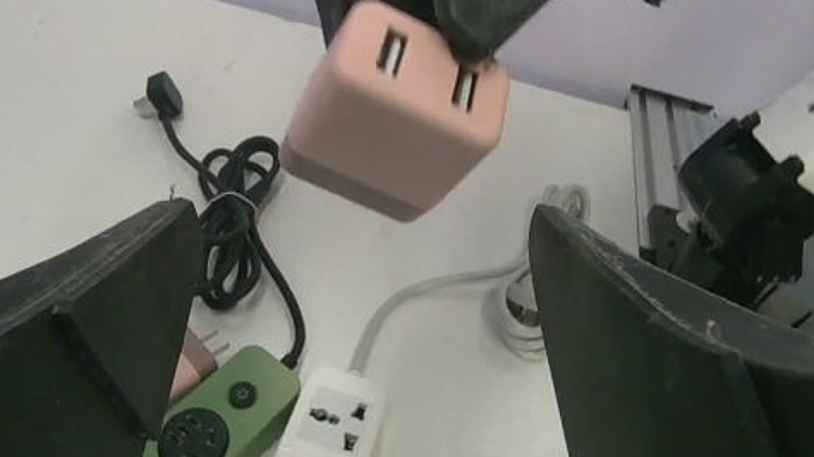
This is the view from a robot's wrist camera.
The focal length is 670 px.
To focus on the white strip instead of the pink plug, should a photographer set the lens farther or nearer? farther
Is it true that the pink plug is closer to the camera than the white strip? yes
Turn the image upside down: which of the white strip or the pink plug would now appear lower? the pink plug
